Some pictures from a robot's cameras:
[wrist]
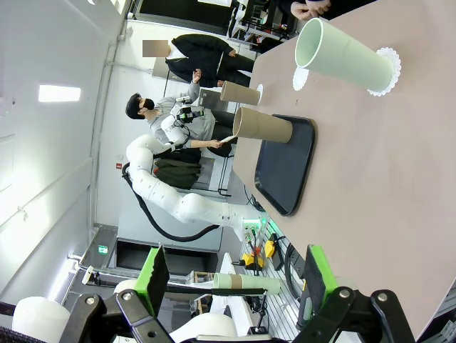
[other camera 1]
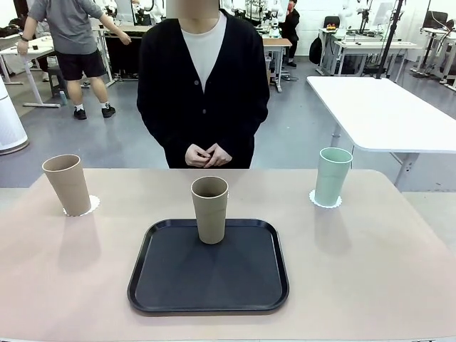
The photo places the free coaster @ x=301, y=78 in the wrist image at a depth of 2.3ft.
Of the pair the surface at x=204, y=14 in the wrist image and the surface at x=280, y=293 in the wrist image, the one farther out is the surface at x=204, y=14 in the wrist image.
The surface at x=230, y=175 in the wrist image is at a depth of 16.1ft.
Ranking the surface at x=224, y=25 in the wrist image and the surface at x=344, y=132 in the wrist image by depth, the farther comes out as the surface at x=224, y=25 in the wrist image.
